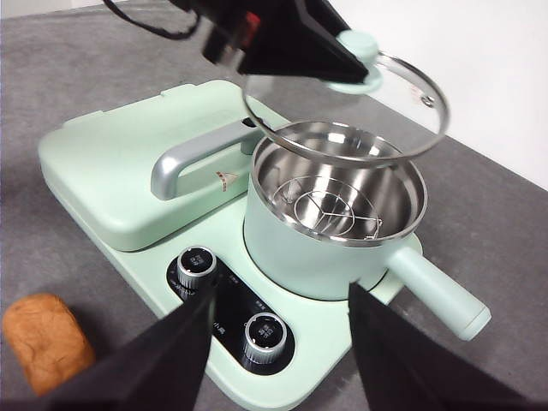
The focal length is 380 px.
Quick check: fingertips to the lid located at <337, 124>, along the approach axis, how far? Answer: 0.288 m
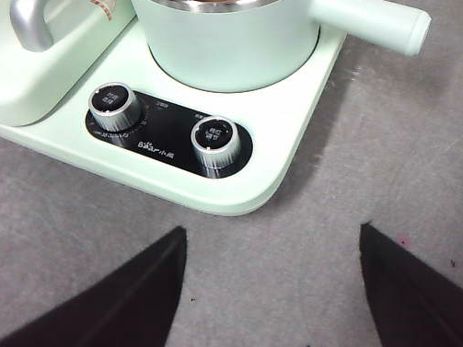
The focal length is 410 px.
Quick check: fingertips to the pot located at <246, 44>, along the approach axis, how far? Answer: 0.197 m
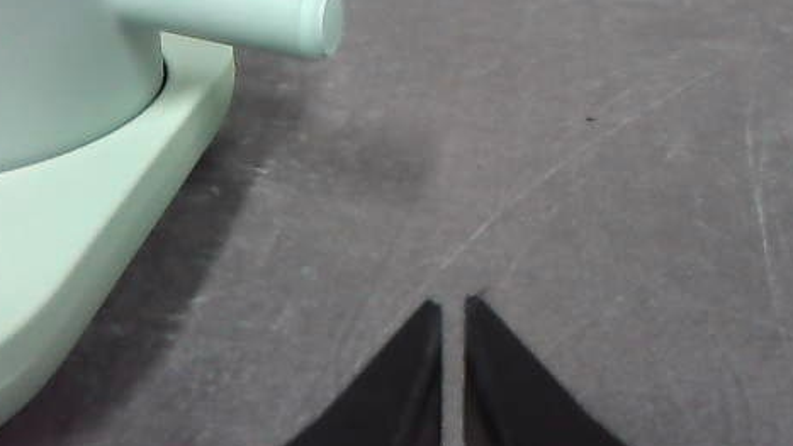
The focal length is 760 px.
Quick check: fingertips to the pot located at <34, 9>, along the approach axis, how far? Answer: 0.159 m
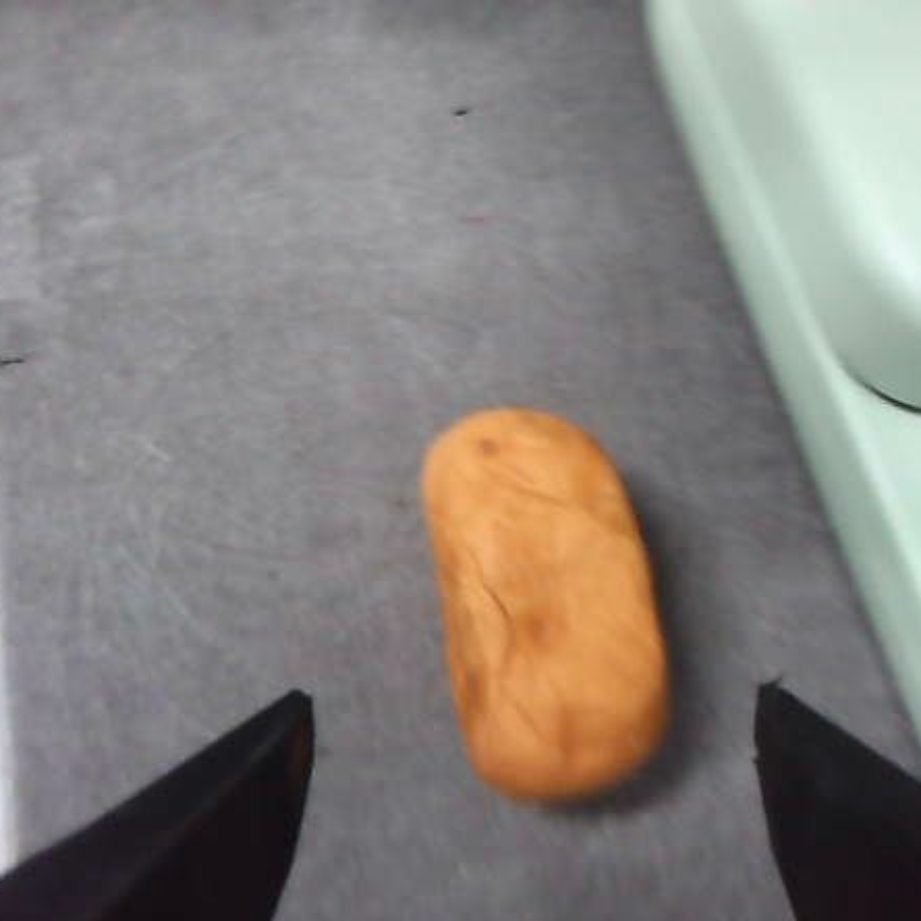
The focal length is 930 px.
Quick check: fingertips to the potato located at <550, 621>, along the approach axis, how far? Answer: 0.072 m
